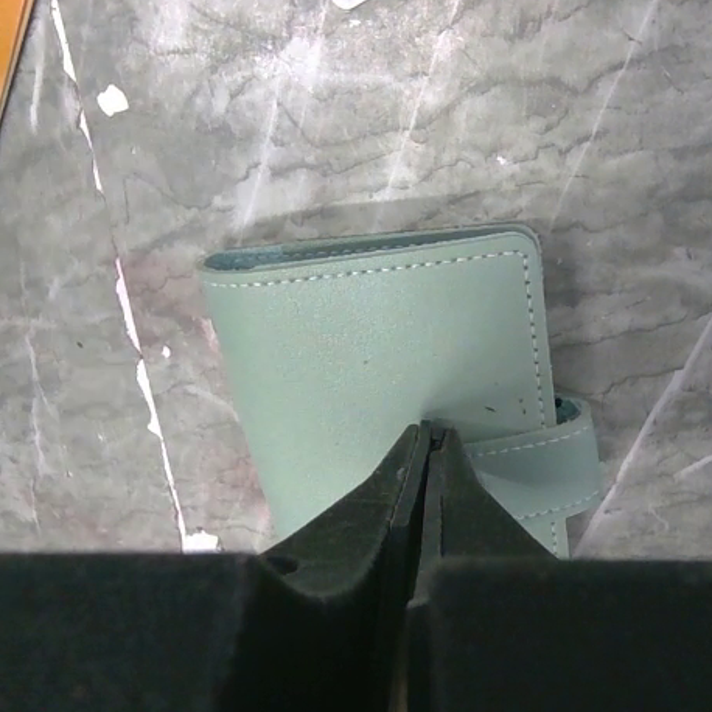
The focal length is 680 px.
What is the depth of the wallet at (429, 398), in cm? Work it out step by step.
Actual span: about 7.4 cm
Edge pixels: (239, 417), (552, 387)
Span in pixels = sqrt((552 - 239)^2 + (417 - 387)^2) = 314 px
Depth = focal length * actual span / span in pixels = 680 * 7.4 / 314 = 16.0 cm
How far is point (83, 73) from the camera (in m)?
0.147
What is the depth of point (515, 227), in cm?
14.1
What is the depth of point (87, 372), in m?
0.181
